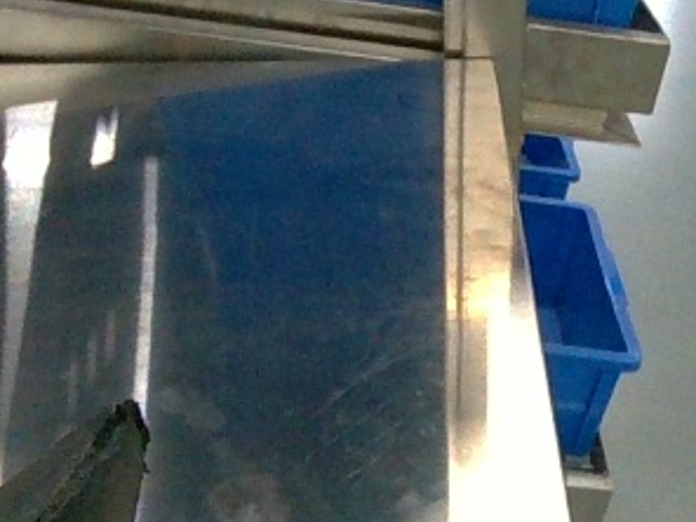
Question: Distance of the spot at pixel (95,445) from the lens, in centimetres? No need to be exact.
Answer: 10 cm.

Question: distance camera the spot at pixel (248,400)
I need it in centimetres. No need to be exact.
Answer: 42 cm.

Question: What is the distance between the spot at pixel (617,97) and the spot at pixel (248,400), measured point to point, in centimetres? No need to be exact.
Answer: 52 cm.

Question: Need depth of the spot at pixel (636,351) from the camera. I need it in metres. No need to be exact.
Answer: 1.06 m.

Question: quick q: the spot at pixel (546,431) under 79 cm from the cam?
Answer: Yes.

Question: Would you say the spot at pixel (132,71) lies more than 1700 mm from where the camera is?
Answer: No.

